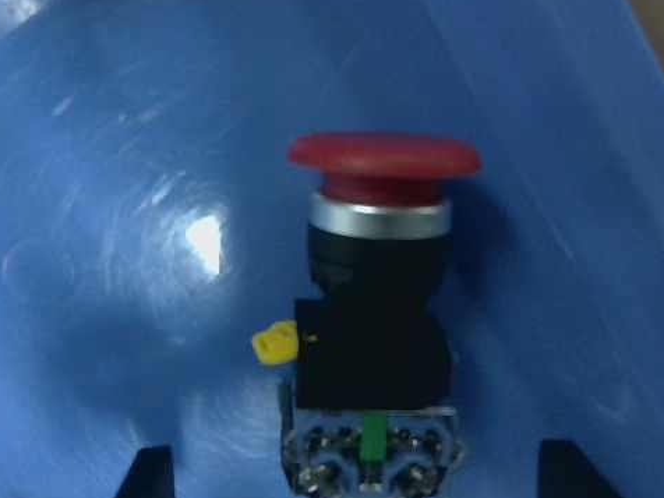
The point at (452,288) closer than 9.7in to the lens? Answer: yes
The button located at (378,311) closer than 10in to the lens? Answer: yes
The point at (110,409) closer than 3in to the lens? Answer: no
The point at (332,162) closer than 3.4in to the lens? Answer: no
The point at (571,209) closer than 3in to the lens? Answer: no
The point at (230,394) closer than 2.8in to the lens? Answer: no
